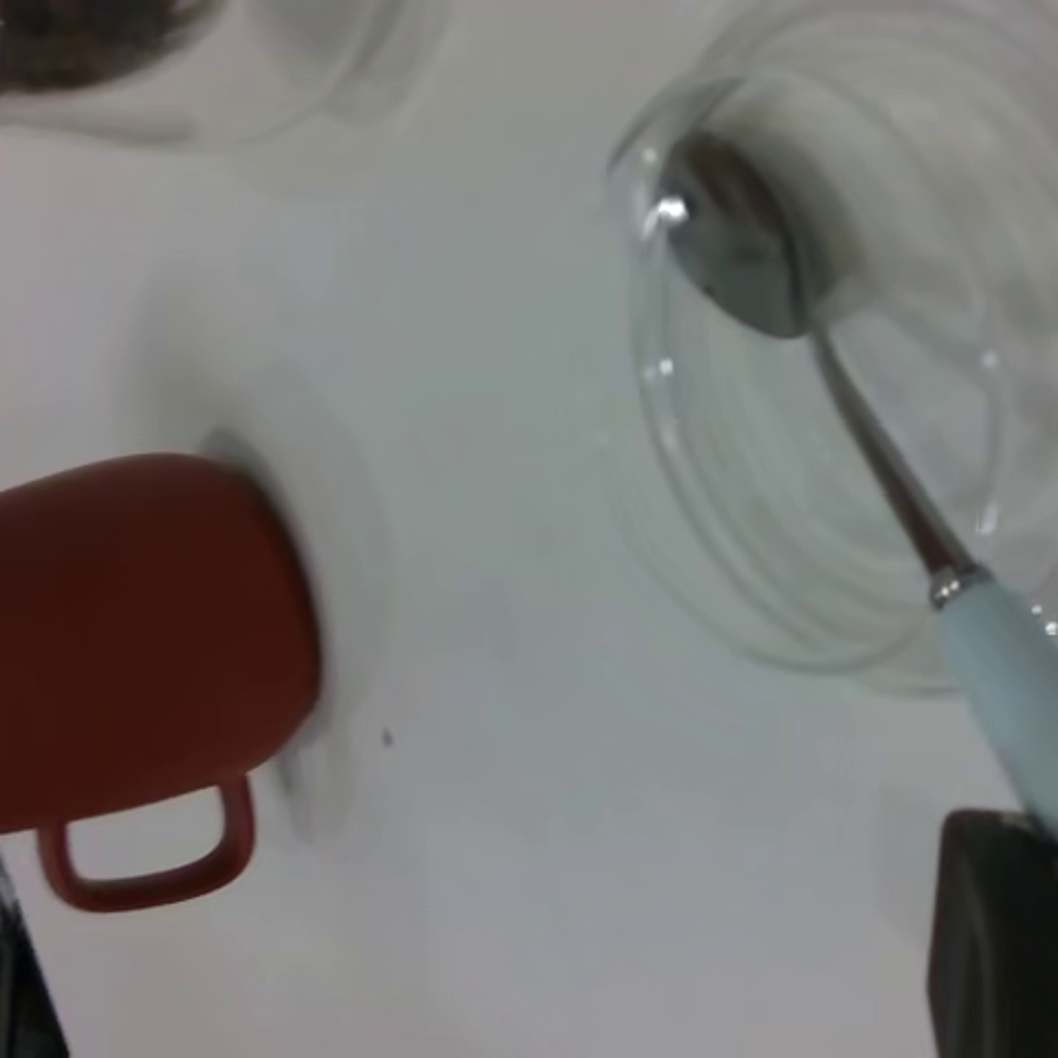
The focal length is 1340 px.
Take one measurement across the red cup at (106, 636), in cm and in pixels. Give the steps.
Actual size ≈ 12.5 cm
Edge pixels: (60, 474), (181, 900)
Size in the image = √((181 - 60)² + (900 - 474)²) = 443 px
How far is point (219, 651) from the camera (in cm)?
33.9
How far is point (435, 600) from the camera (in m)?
0.30
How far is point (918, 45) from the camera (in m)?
0.16
